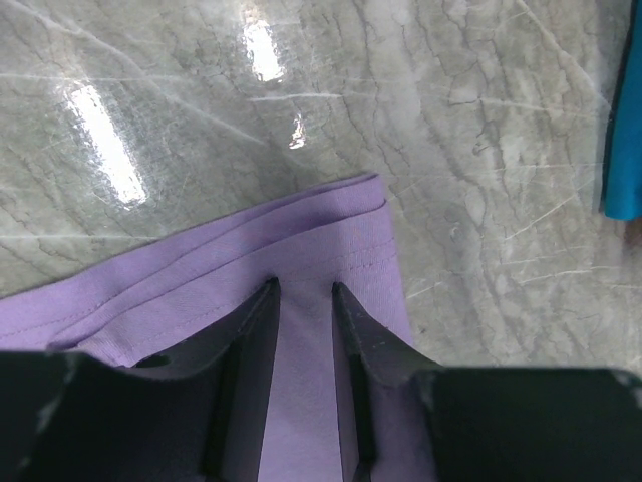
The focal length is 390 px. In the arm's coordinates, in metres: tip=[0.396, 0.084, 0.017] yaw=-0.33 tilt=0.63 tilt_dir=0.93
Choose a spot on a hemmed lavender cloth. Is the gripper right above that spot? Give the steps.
Hemmed lavender cloth: pixel (134, 305)
Going straight down, the gripper lands at: (302, 287)
Offset right in the picture ≈ -0.063 m
Offset up in the picture ≈ -0.005 m
Picture right, in the arm's axes = (cos(yaw), sin(yaw)) = (cos(-0.33), sin(-0.33)) = (0.946, -0.324)
Picture up, in the arm's axes = (-sin(yaw), cos(yaw)) = (0.324, 0.946)
Move = offset right × picture right + offset up × picture up = -0.063 × (0.946, -0.324) + (-0.005) × (0.324, 0.946) = (-0.061, 0.016) m
Target = tip + move = (0.396, 0.084) + (-0.061, 0.016) = (0.335, 0.100) m
Distance to move = √((-0.061)² + 0.016²) = 0.063 m
Lined up (within 0.02 m)? 0.063 ≥ 0.02, so no
